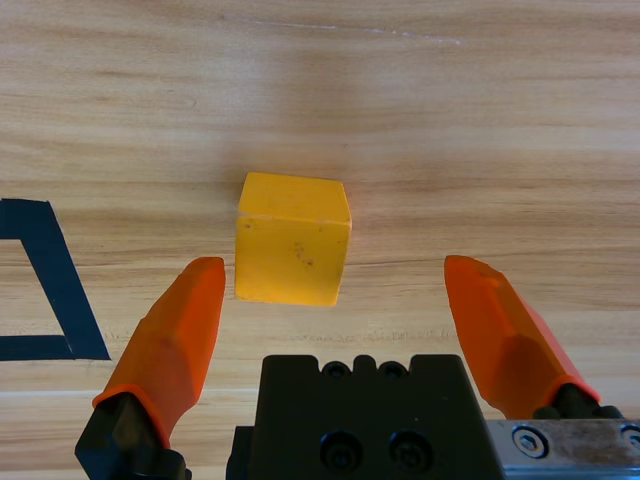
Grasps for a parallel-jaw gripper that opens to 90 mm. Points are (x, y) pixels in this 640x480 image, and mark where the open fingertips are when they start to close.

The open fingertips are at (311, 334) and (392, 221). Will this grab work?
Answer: No

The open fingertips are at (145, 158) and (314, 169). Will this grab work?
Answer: No

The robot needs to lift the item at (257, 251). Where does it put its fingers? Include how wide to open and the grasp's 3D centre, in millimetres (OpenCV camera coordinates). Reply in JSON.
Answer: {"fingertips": [[216, 216], [363, 229]], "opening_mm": 63, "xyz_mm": [-12, -11, 168]}

